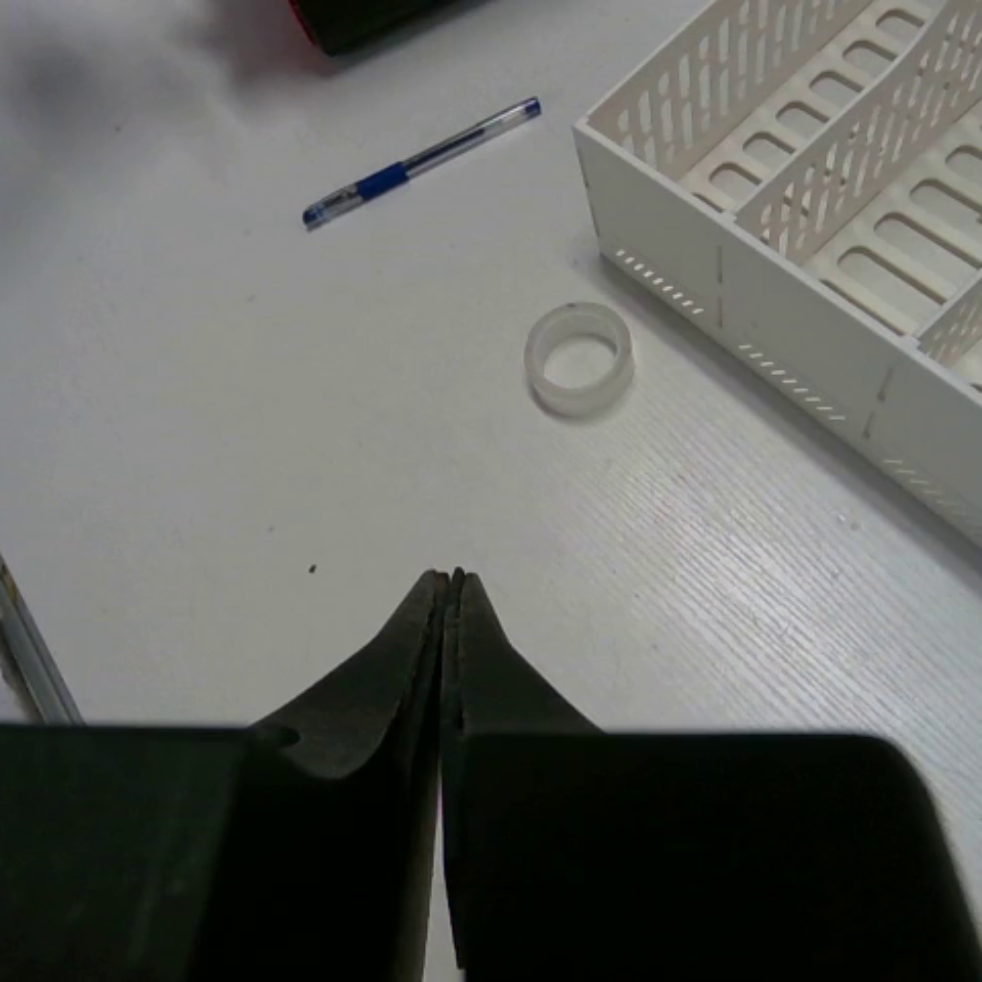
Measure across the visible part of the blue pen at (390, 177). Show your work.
Physical span ≈ 14.9 cm
Edge pixels: (306, 220), (538, 104)
Span in pixels = √((538 - 306)² + (220 - 104)²) = 259 px
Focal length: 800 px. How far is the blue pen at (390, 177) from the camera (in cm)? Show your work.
Depth = focal length × physical span / span in pixels = 800 × 14.9 / 259 = 46.0 cm
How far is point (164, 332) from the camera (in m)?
0.476
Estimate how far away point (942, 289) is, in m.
0.353
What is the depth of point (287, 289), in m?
0.460
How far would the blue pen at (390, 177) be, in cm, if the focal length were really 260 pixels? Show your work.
Depth = focal length × physical span / span in pixels = 260 × 14.9 / 259 = 15.0 cm
